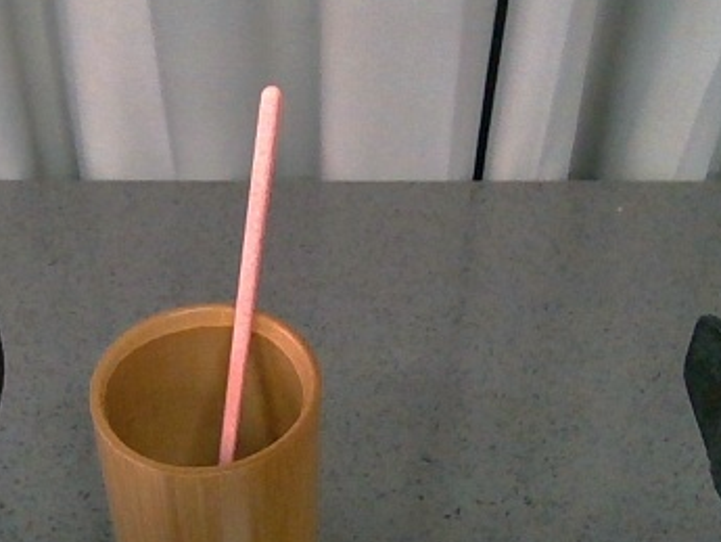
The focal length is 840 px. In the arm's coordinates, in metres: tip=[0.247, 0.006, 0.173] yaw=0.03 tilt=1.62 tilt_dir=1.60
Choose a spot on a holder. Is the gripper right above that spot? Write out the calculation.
Holder: at (207, 517)
Spot straight below the gripper: below the picture
Offset right in the picture ~ -0.030 m
Offset up in the picture ~ 0.110 m
Picture right, in the arm's axes = (cos(yaw), sin(yaw)) = (cos(0.03), sin(0.03)) = (1.000, 0.030)
Picture up, in the arm's axes = (-sin(yaw), cos(yaw)) = (-0.030, 1.000)
Move = offset right * picture right + offset up * picture up = -0.030 * (1.000, 0.030) + 0.110 * (-0.030, 1.000) = (-0.033, 0.109) m
Target = tip + move = (0.247, 0.006) + (-0.033, 0.109) = (0.214, 0.115) m
Length of the move = sqrt((-0.033)**2 + 0.109**2) = 0.114 m
Lined up (within 0.02 m)? 0.114 >= 0.02, so no
